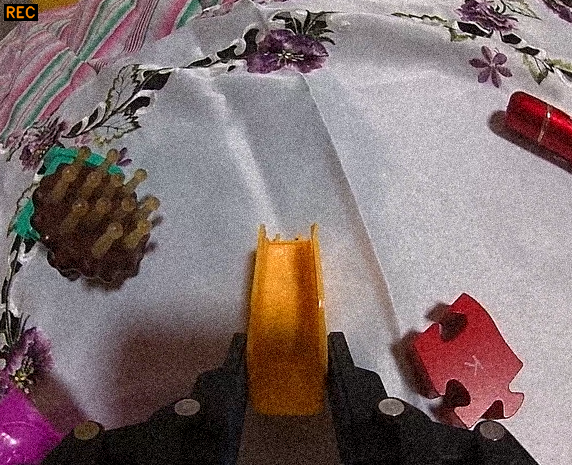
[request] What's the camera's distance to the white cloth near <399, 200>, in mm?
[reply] 145 millimeters
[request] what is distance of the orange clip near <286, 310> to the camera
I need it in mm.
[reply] 111 millimeters
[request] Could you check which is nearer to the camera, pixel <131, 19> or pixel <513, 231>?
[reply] pixel <513, 231>
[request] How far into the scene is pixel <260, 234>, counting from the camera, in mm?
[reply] 138 millimeters
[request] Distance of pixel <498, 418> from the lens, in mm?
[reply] 84 millimeters
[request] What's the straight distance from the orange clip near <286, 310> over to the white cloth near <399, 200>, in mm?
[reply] 73 millimeters
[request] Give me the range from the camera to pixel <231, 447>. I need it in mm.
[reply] 67 millimeters
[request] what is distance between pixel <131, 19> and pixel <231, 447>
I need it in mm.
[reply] 565 millimeters
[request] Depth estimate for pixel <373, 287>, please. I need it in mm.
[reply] 128 millimeters
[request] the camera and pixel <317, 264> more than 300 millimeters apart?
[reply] no
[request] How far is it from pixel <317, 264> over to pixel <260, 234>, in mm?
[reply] 30 millimeters
